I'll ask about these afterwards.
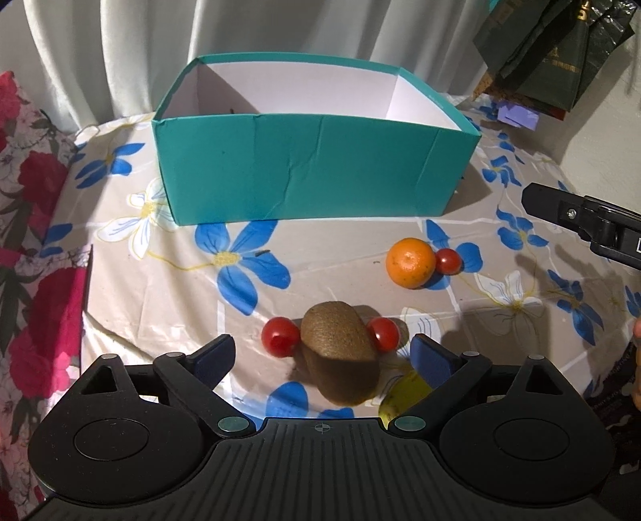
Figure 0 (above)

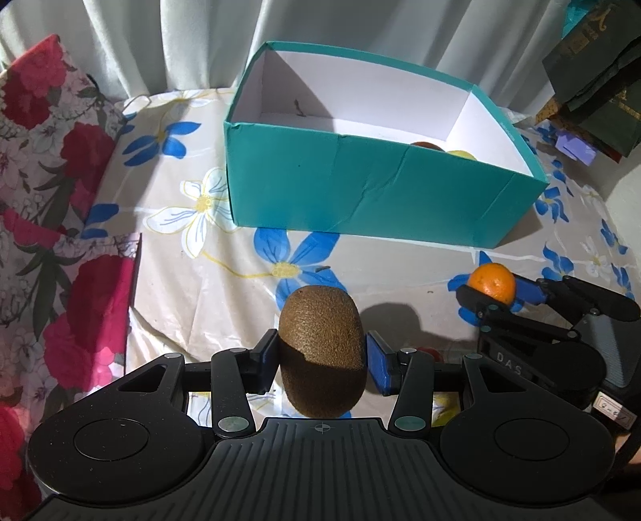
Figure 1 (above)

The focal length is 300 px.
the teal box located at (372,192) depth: 230 mm
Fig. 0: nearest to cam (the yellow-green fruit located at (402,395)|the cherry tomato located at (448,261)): the yellow-green fruit
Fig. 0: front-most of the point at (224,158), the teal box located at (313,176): the point at (224,158)
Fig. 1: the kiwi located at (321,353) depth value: 123 mm
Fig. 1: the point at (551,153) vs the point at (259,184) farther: the point at (551,153)
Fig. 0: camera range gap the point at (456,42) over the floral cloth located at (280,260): 219 mm
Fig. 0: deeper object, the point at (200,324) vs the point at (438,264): the point at (438,264)
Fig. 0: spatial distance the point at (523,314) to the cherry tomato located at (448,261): 106 mm
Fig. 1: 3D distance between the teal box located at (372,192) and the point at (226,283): 137 mm
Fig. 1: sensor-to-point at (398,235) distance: 282 mm
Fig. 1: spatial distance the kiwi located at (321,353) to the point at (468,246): 244 mm
